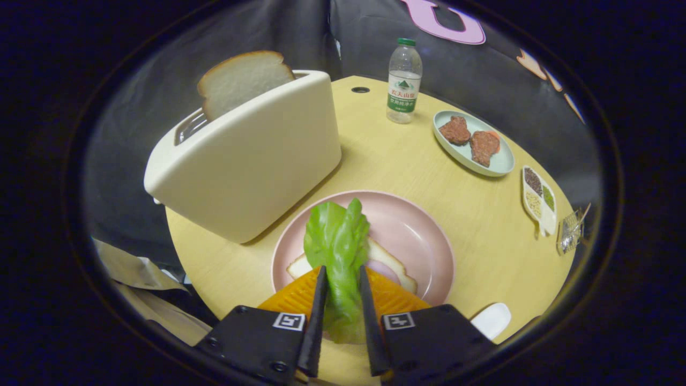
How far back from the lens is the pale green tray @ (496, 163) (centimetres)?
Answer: 25.6 centimetres
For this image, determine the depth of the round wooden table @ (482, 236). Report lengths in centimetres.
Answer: 20.4 centimetres
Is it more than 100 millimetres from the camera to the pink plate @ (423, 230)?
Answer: yes
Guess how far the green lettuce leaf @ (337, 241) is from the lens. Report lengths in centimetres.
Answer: 14.3 centimetres
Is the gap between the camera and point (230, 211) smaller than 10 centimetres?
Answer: no
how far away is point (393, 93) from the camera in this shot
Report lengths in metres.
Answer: 0.267 metres
